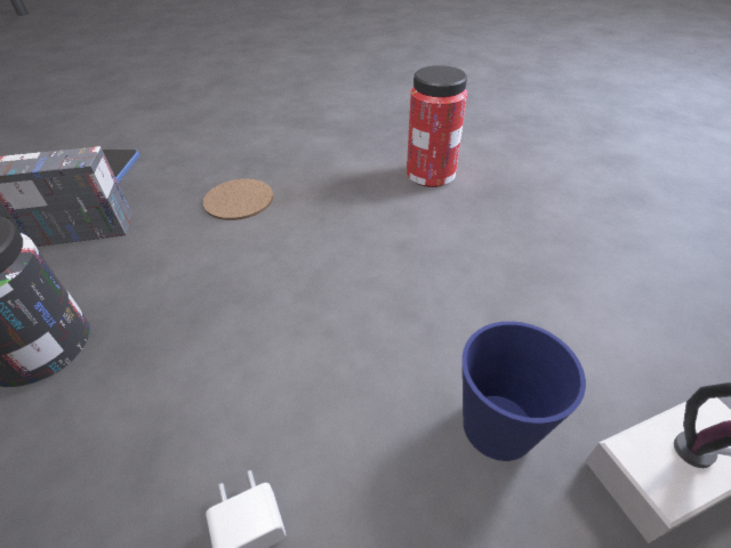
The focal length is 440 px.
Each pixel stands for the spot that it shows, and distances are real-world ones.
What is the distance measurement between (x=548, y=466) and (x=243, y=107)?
27.53 inches

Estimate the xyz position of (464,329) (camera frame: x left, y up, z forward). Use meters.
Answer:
(-0.089, -0.050, 0.395)

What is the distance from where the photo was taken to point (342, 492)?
29.5cm

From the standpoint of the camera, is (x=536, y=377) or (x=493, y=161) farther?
(x=493, y=161)

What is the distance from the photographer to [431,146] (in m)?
0.518

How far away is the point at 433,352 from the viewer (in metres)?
0.377

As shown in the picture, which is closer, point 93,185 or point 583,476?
point 583,476

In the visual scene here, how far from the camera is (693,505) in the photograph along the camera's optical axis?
257mm

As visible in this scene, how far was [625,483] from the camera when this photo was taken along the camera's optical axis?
27.4cm

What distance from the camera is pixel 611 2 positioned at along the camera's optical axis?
1.220 m

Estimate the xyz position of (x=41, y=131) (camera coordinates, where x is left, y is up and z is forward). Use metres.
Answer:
(0.517, 0.227, 0.697)

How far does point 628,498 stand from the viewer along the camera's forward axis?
0.901ft

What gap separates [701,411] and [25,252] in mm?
495

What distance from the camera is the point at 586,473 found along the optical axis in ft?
0.991

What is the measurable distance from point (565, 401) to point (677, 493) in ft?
0.262

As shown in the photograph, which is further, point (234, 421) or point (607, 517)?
point (234, 421)

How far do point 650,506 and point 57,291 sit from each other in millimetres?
444

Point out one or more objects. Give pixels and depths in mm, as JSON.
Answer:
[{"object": "cup", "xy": [519, 386], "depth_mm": 327}, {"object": "charger", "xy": [246, 518], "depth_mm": 262}, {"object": "coaster", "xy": [238, 199], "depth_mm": 544}, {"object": "jar", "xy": [435, 125], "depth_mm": 499}]
